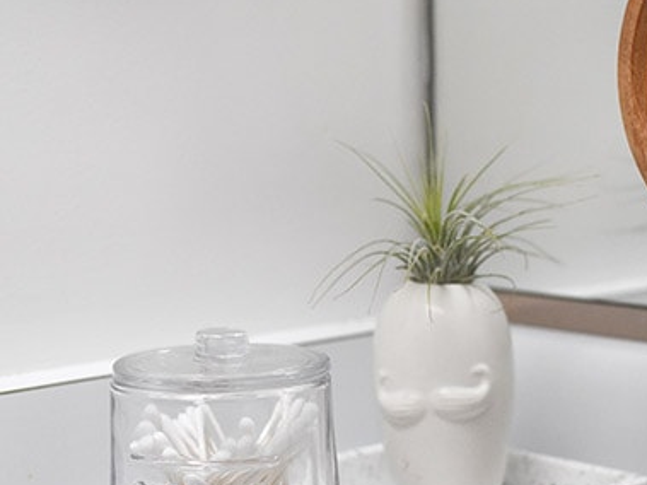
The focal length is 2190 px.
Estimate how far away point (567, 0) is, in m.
1.151
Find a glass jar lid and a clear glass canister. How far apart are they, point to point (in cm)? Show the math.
Glass jar lid: pixel (221, 366), depth ≈ 100.3 cm
Clear glass canister: pixel (222, 467), depth ≈ 97.0 cm
Offset across the image ≈ 4.4 cm
Depth offset = 100.3 - 97.0 = 3.3 cm
Total distance = √(offset across the image² + depth offset²) = √(4.4² + 3.3²) = 5.5 cm
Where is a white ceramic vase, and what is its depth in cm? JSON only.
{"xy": [444, 400], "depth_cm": 106.1}
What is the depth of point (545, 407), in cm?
120.8
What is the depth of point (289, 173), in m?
1.180
